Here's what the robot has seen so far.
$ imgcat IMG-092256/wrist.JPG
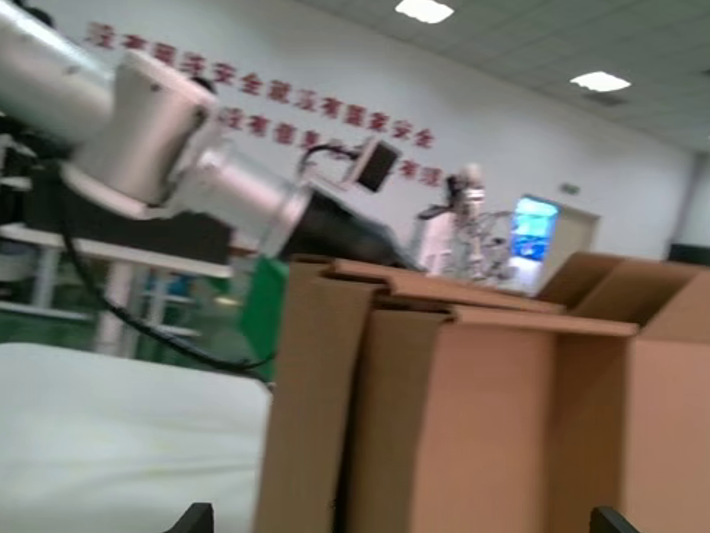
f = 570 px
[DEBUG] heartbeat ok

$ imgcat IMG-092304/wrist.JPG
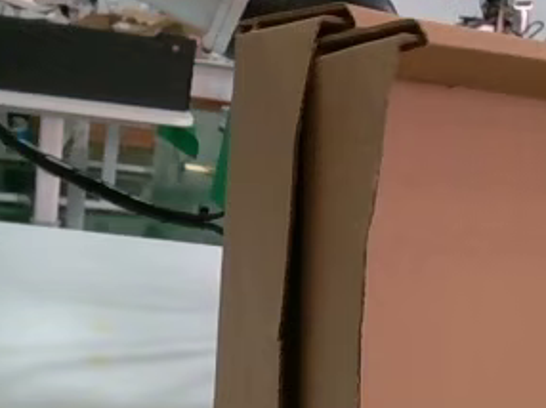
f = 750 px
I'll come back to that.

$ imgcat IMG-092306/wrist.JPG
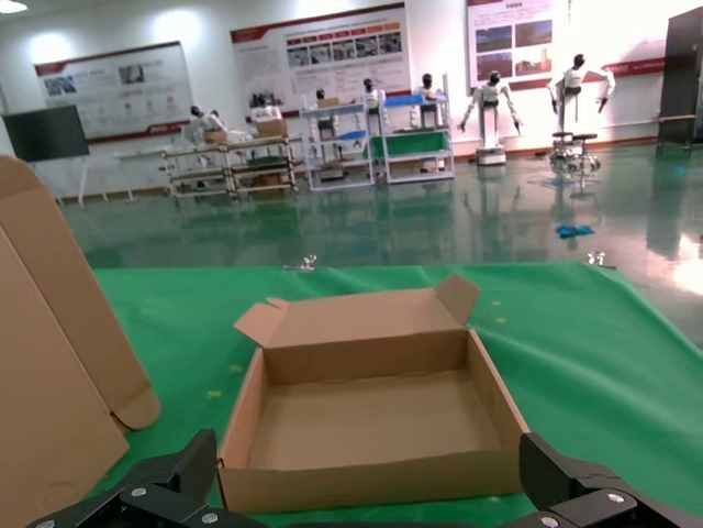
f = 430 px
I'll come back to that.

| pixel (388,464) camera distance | 311 mm |
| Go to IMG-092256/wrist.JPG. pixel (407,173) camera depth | 5489 mm |
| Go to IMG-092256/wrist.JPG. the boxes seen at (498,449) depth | 291 mm |
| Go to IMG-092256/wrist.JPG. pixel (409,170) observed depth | 5482 mm |
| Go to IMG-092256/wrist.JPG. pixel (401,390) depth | 209 mm |
